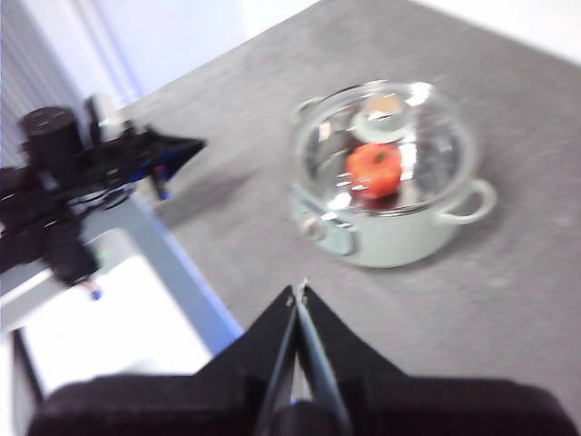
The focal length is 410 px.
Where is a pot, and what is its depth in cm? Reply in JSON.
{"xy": [391, 236], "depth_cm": 48.8}
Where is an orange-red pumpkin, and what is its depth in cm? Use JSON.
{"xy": [374, 170], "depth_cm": 55.1}
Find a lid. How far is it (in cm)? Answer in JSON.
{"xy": [385, 137], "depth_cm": 49.5}
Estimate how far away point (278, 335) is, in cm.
9.4
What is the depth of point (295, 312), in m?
0.110
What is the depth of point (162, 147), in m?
0.559
